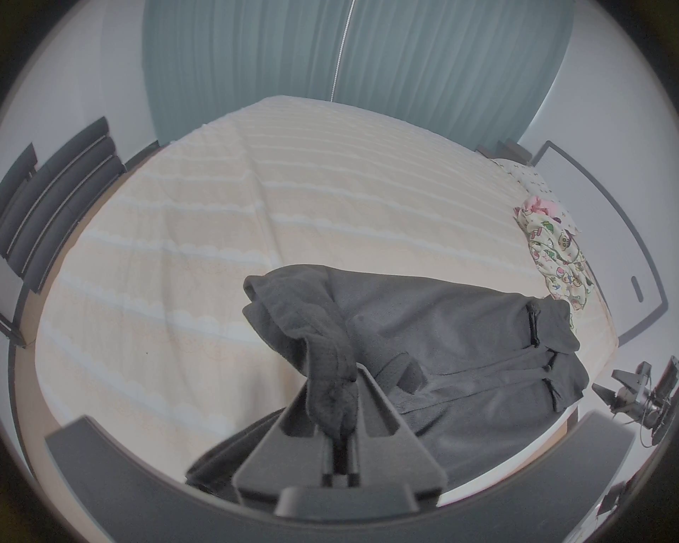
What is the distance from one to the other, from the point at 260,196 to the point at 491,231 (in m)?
0.460

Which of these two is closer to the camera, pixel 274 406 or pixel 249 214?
pixel 274 406

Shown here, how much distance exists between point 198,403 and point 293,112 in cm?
83.6

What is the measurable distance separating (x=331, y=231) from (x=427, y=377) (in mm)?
185

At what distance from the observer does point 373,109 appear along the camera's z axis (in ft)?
3.532

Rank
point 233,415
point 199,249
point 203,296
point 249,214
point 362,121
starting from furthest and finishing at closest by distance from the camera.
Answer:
point 362,121 → point 249,214 → point 199,249 → point 203,296 → point 233,415

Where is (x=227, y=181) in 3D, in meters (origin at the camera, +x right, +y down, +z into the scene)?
(-0.173, -0.141, 0.244)

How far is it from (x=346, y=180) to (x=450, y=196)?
25.3 centimetres

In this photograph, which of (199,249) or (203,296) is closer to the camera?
(203,296)

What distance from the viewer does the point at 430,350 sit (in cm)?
14.8

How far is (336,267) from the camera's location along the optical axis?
7.68 inches

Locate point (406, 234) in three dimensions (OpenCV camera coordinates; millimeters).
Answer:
(97, -52, 248)

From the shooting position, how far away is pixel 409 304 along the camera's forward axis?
162 mm

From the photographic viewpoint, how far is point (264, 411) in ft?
0.360

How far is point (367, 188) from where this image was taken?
0.970 feet

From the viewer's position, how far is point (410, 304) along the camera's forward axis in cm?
16.2

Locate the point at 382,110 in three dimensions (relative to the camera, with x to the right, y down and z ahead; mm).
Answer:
(330, -1203, 1077)

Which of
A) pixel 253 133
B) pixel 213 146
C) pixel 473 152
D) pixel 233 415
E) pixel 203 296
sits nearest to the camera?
pixel 233 415

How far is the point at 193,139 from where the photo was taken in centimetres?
32.1

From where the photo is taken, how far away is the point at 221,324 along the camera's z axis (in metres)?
0.138

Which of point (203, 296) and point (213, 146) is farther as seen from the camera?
point (213, 146)

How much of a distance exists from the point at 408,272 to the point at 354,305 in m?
0.096

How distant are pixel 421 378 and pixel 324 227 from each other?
7.55 inches
